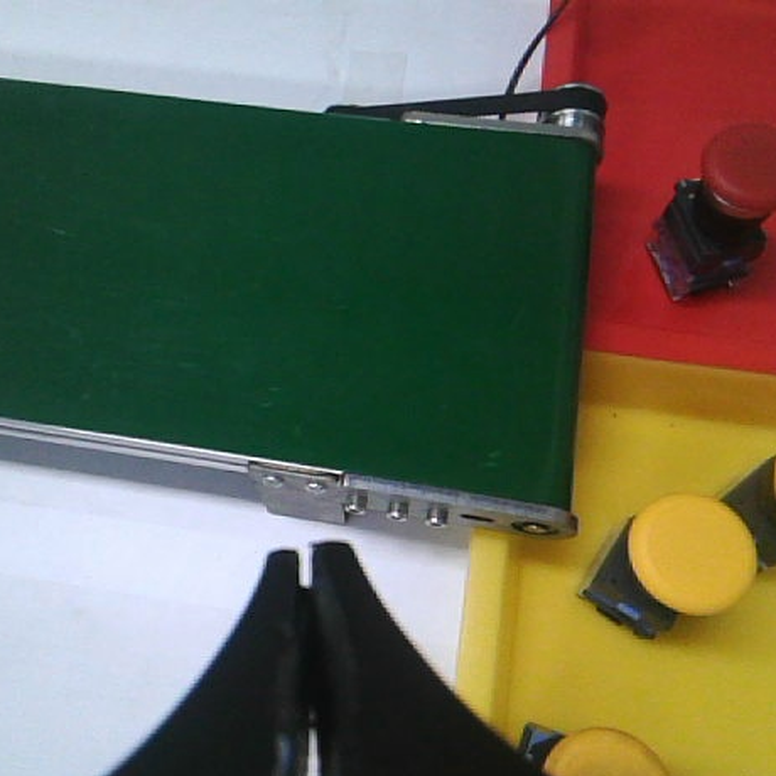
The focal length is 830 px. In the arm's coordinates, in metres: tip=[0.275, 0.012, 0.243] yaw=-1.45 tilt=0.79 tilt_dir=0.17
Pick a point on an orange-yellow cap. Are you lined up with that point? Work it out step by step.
Orange-yellow cap: at (599, 763)
Where the gripper would land, going straight down: (356, 715)
Offset right in the image: about 0.071 m
Offset up in the image: about -0.019 m
Image right, in the arm's axes = (cos(yaw), sin(yaw)) = (cos(-1.45), sin(-1.45)) = (0.121, -0.993)
Image up, in the arm's axes = (-sin(yaw), cos(yaw)) = (0.993, 0.121)
Move = offset right * image right + offset up * image up = 0.071 * (0.121, -0.993) + (-0.019) * (0.993, 0.121) = (-0.010, -0.073) m
New position = tip + move = (0.275, 0.012) + (-0.010, -0.073) = (0.265, -0.061) m
Length of the move = sqrt((-0.010)^2 + (-0.073)^2) = 0.074 m
Lined up (within 0.02 m)? 0.074 >= 0.02, so no
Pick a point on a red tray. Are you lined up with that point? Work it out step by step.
Red tray: at (685, 68)
Where the gripper would land, going straight down: (356, 715)
Offset right in the image: about 0.176 m
Offset up in the image: about 0.297 m
Image right, in the arm's axes = (cos(yaw), sin(yaw)) = (cos(-1.45), sin(-1.45)) = (0.121, -0.993)
Image up, in the arm's axes = (-sin(yaw), cos(yaw)) = (0.993, 0.121)
Move = offset right * image right + offset up * image up = 0.176 * (0.121, -0.993) + 0.297 * (0.993, 0.121) = (0.316, -0.139) m
New position = tip + move = (0.275, 0.012) + (0.316, -0.139) = (0.591, -0.127) m
Length of the move = sqrt(0.316^2 + (-0.139)^2) = 0.345 m
Lined up (within 0.02 m)? 0.345 >= 0.02, so no
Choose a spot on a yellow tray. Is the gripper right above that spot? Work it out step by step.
Yellow tray: at (738, 695)
Where the gripper would land, going straight down: (356, 715)
Offset right in the image: about 0.143 m
Offset up in the image: about 0.004 m
Image right, in the arm's axes = (cos(yaw), sin(yaw)) = (cos(-1.45), sin(-1.45)) = (0.121, -0.993)
Image up, in the arm's axes = (-sin(yaw), cos(yaw)) = (0.993, 0.121)
Move = offset right * image right + offset up * image up = 0.143 * (0.121, -0.993) + 0.004 * (0.993, 0.121) = (0.021, -0.142) m
New position = tip + move = (0.275, 0.012) + (0.021, -0.142) = (0.296, -0.130) m
Length of the move = sqrt(0.021^2 + (-0.142)^2) = 0.144 m
Lined up (within 0.02 m)? 0.144 >= 0.02, so no
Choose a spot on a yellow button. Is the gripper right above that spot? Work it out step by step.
Yellow button: at (692, 555)
Where the gripper would land, going straight down: (356, 715)
Offset right in the image: about 0.109 m
Offset up in the image: about 0.040 m
Image right, in the arm's axes = (cos(yaw), sin(yaw)) = (cos(-1.45), sin(-1.45)) = (0.121, -0.993)
Image up, in the arm's axes = (-sin(yaw), cos(yaw)) = (0.993, 0.121)
Move = offset right * image right + offset up * image up = 0.109 * (0.121, -0.993) + 0.040 * (0.993, 0.121) = (0.053, -0.103) m
New position = tip + move = (0.275, 0.012) + (0.053, -0.103) = (0.328, -0.091) m
Length of the move = sqrt(0.053^2 + (-0.103)^2) = 0.116 m
Lined up (within 0.02 m)? 0.116 >= 0.02, so no
